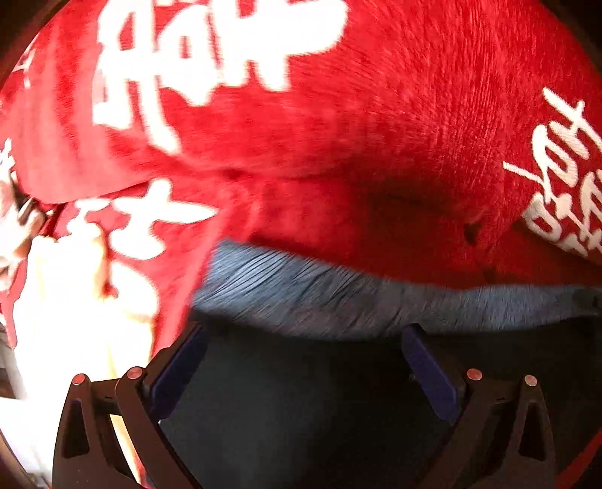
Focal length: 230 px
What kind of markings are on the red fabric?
It has bold white markings that look like East Asian characters.
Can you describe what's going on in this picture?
An open two-fingered gripper is positioned over some fabric. A plush red cloth fills the upper part of the view, with dark material and a grey-blue edge below it. Something pale and brightly lit is on the left.
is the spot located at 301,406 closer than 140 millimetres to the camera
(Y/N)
Y
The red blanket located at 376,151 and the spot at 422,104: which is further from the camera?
The red blanket located at 376,151
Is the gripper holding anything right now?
No, its two fingers are open with nothing gripped between them.
